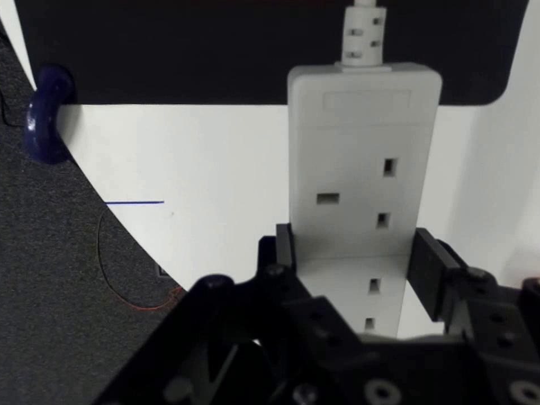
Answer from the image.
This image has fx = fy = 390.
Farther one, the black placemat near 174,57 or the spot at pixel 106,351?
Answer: spot at pixel 106,351
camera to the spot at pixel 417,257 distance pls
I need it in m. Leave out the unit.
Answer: 0.154
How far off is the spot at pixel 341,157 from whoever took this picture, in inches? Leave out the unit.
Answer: 5.4
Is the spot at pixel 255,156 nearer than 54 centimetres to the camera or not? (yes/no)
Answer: Yes.
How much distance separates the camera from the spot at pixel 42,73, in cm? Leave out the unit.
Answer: 35.6
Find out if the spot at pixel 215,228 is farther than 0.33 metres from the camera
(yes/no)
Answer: Yes.
